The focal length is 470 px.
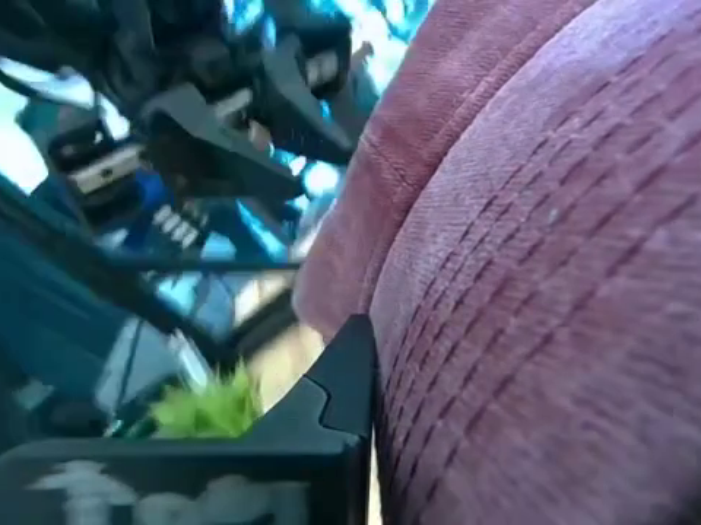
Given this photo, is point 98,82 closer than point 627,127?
No

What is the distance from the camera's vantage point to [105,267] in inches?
22.33

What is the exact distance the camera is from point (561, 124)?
0.071 meters

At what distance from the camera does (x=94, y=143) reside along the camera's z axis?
231 mm

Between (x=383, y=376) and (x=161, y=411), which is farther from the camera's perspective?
(x=161, y=411)

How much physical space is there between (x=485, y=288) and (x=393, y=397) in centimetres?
2.4

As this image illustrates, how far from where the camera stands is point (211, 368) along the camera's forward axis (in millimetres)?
665

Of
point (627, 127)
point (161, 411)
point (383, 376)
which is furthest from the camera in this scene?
point (161, 411)

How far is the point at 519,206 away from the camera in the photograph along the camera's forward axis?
70mm

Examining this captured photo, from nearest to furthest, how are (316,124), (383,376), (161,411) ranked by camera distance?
(383,376)
(316,124)
(161,411)

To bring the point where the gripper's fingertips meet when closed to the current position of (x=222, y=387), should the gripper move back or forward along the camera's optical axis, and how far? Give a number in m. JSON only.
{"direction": "forward", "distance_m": 0.329}

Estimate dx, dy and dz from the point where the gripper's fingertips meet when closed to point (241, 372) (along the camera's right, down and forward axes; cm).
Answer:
(-11.6, 9.0, 35.6)

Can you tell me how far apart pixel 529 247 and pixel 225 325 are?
67.5 cm

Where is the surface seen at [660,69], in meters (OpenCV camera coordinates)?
(0.040, -0.025, 0.062)

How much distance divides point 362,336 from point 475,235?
1.20 inches

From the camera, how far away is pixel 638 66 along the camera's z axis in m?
0.065

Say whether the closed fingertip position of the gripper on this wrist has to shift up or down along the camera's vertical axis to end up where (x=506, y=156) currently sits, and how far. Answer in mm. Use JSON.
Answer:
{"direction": "up", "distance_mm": 36}

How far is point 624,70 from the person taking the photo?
2.62 inches

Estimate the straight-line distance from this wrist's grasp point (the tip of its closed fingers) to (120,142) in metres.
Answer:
0.195

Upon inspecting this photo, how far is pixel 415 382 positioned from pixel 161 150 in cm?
20.2

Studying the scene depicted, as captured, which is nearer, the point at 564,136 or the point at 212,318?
the point at 564,136

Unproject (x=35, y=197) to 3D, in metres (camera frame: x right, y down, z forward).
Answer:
(-0.353, -0.073, 0.523)

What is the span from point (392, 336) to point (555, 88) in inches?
1.96

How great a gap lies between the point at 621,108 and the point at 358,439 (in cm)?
5.6

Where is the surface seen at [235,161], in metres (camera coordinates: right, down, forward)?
(-0.053, -0.047, 0.219)

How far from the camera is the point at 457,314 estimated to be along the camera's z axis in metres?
0.072

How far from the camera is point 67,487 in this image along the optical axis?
33mm
